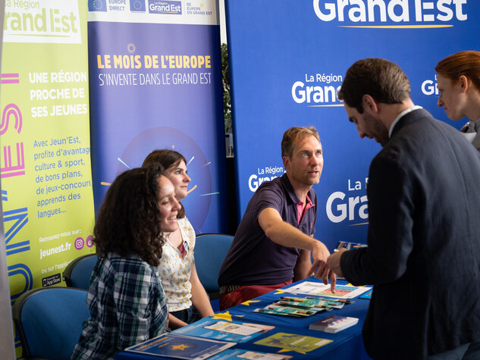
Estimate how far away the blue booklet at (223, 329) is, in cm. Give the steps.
Edge pixels: (172, 333), (274, 327)
True size ≈ 34.6 cm
Size in pixels = √((274 − 172)² + (333 − 327)²) = 102 px
Focal length ≈ 590 px
Depth = focal length × true size / size in pixels = 590 × 34.6 / 102 = 200.1 cm
